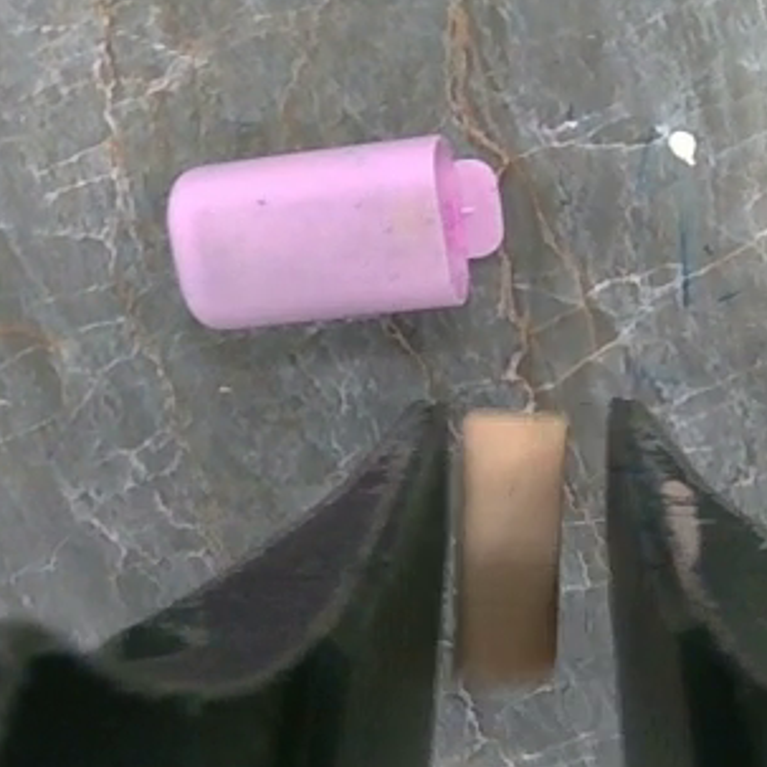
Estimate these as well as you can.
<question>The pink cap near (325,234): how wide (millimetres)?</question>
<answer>23 millimetres</answer>
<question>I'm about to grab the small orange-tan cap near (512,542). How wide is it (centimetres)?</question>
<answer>1.1 centimetres</answer>
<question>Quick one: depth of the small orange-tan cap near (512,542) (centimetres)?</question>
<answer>12.0 centimetres</answer>
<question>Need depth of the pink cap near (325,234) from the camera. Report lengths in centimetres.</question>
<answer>14.7 centimetres</answer>
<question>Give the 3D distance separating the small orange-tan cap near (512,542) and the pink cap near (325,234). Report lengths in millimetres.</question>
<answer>51 millimetres</answer>
